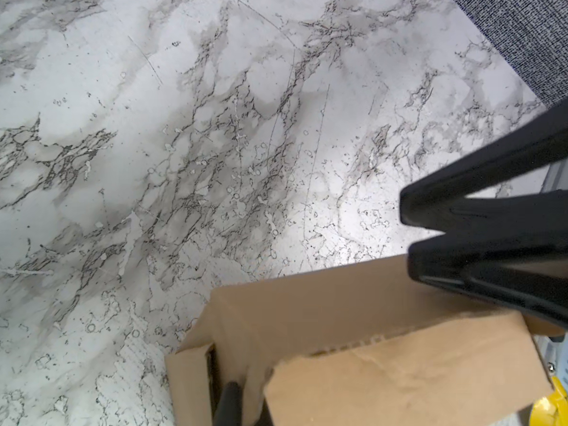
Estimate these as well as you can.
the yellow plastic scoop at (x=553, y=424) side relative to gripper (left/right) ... right
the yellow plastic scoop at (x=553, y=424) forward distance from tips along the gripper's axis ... 12.4 cm
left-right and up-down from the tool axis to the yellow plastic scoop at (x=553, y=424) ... right: 29.8 cm, then down: 21.1 cm
